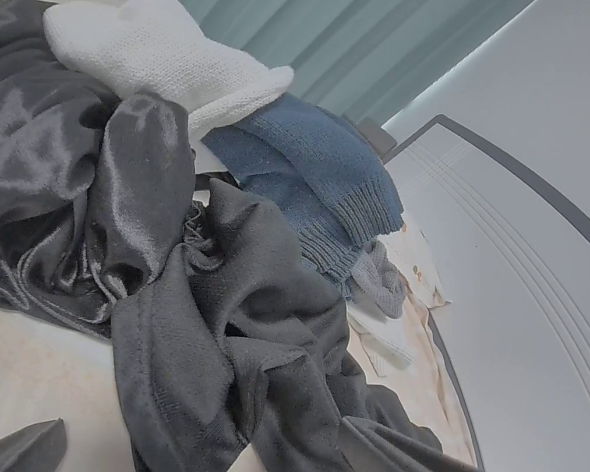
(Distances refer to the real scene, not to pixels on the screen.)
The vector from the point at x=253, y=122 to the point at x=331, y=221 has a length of 4.8 in.
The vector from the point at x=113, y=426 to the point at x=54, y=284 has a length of 2.3 in.
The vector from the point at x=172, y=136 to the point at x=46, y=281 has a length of 3.2 in.
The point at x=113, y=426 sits 3.2 in from the camera.
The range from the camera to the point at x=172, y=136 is 5.0 in.
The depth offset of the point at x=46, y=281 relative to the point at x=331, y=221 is -7.9 in.
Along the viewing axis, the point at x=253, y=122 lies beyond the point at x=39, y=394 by 5.2 in.
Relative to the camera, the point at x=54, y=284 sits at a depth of 3.3 in.
